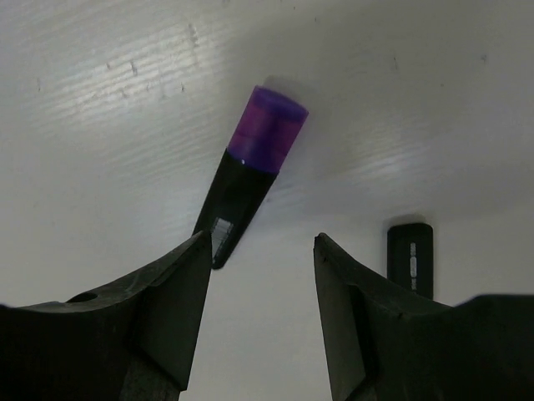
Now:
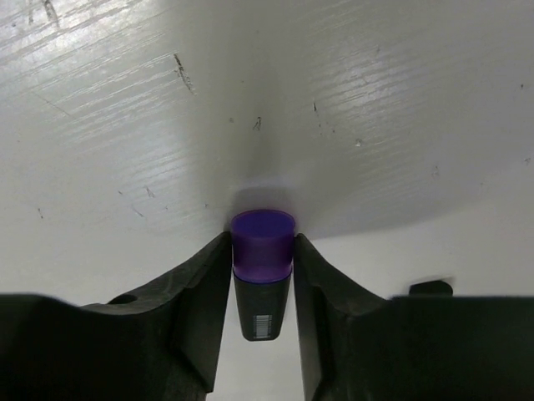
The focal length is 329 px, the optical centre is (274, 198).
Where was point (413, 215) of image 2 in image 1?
[380, 120]
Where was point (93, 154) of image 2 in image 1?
[88, 17]
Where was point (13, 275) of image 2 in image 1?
[5, 161]
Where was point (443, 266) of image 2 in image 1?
[422, 198]
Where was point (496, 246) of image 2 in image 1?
[475, 174]
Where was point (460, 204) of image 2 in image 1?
[426, 108]
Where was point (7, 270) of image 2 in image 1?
[1, 154]
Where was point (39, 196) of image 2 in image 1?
[38, 62]
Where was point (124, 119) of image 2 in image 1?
out of view
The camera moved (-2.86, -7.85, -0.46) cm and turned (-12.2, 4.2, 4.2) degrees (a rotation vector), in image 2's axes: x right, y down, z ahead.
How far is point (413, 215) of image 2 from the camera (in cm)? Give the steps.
In image 1: (380, 120)
Lens distortion: small
Without the rotation = (380, 120) rotated by (12.2, -4.2, -4.2) degrees = (352, 36)
Parallax in y = 36 - 215 = -179 px
Pixels from centre = 36 - 198 = -162 px
Depth = (focal length · move down - pixels from centre · move ahead) / parallax = (329 · (-7.85) - (-162) · (-0.46)) / (-179) = (-2582.65 - 74.52) / (-179) = -2657.17 / (-179) = 14.8 cm
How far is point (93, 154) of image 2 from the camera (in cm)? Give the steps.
In image 1: (88, 17)
Lens distortion: small
Without the rotation = (88, 17) rotated by (12.2, -4.2, -4.2) degrees = (2, -82)
Parallax in y = -82 - 154 = -236 px
Pixels from centre = -82 - 198 = -280 px
Depth = (focal length · move down - pixels from centre · move ahead) / parallax = (329 · (-7.85) - (-280) · (-0.46)) / (-236) = (-2582.65 - 128.8) / (-236) = -2711.45 / (-236) = 11.5 cm
